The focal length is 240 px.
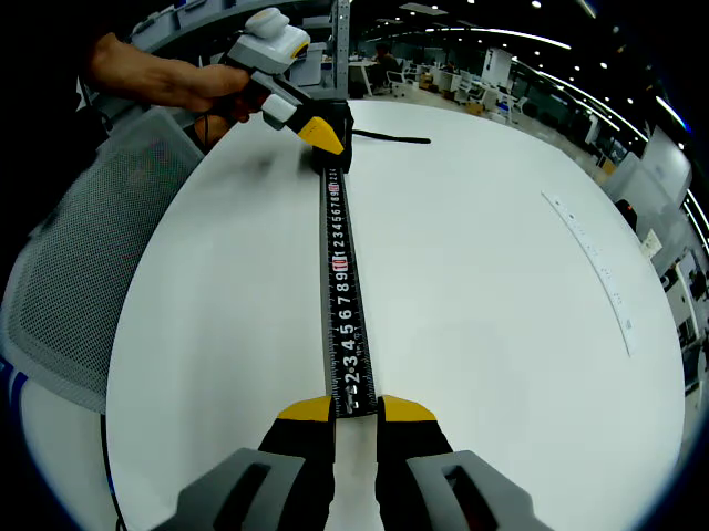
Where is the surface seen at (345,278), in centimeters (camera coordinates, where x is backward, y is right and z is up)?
(-16.7, -0.9, 0.2)

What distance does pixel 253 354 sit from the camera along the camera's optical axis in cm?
14.0

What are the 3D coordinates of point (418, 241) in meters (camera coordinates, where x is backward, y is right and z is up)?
(-0.200, 0.053, 0.035)

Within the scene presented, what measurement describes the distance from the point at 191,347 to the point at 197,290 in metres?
0.051

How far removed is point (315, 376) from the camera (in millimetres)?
136

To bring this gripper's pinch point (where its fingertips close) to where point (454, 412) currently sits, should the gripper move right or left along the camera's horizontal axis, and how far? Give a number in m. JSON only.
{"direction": "right", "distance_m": 0.058}

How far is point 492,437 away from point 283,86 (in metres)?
0.405

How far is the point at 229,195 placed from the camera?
0.236m

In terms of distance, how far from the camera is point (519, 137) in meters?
0.478

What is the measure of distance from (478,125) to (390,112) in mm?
246

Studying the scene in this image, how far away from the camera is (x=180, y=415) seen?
10.8 centimetres

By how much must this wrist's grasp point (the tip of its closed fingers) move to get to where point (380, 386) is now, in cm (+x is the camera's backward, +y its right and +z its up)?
(-0.9, 1.0, -0.3)

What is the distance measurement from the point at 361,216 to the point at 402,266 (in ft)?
0.216

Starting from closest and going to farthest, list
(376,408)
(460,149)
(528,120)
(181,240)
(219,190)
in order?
(376,408) < (181,240) < (219,190) < (460,149) < (528,120)

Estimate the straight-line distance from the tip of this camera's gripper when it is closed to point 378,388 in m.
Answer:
0.012

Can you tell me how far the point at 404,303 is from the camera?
0.548 ft

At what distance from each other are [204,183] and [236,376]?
0.275m

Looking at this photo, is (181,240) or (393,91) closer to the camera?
(181,240)

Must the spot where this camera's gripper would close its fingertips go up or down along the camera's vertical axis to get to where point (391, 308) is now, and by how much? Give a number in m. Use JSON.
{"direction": "up", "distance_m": 0.043}

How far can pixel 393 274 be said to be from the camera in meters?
0.180

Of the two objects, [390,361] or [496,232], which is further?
[496,232]

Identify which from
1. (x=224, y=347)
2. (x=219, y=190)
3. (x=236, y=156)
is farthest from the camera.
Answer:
(x=236, y=156)

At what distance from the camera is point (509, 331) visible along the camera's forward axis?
156 millimetres

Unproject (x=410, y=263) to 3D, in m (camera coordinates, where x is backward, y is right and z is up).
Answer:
(-0.187, 0.042, 0.014)

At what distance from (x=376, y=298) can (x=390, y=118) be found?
1.379ft

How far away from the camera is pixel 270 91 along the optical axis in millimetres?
159

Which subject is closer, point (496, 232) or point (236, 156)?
point (496, 232)
